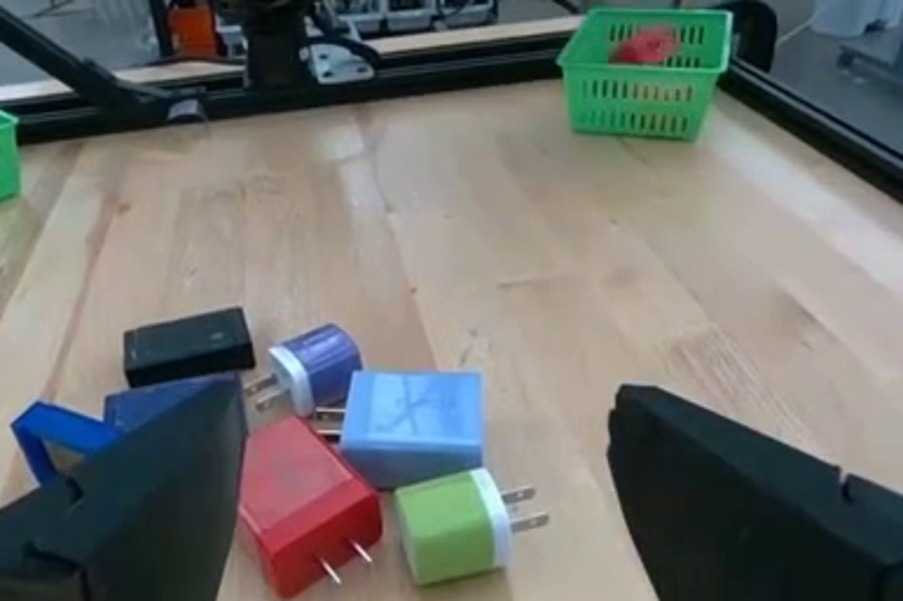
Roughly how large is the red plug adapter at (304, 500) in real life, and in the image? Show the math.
True span ≈ 5.8 cm
Opposite edges: (270, 427), (334, 565)
Apparent span = sqrt((334 - 270)^2 + (565 - 427)^2) = 152 px
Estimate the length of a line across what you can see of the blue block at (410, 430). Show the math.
True span ≈ 5.4 cm
Opposite edges: (342, 430), (483, 430)
Apparent span = 483 - 342 = 141 px
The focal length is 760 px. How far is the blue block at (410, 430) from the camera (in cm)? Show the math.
Distance from the camera = focal length * true span / apparent span = 760 * 5.4 / 141 = 29.1 cm
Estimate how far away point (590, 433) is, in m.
0.318
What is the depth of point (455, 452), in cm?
28.4
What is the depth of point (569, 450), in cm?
31.2
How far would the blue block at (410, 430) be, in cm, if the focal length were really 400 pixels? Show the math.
Distance from the camera = focal length * true span / apparent span = 400 * 5.4 / 141 = 15.3 cm
